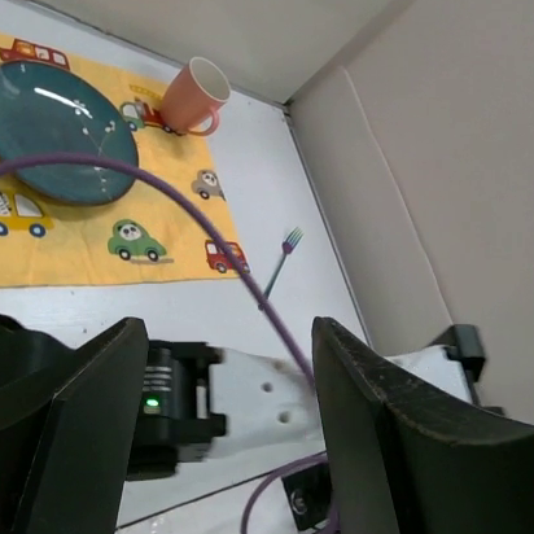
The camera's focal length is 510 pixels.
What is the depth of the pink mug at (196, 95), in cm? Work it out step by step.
Physical size ≈ 11.9 cm
Endpoints: (182, 132), (210, 61)
Apparent size = √((210 − 182)² + (132 − 61)²) = 76 px
Distance from the camera = focal length × physical size / apparent size = 510 × 11.9 / 76 = 79.9 cm
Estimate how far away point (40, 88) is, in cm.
65.4
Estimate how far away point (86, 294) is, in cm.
59.1
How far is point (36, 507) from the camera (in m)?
0.07
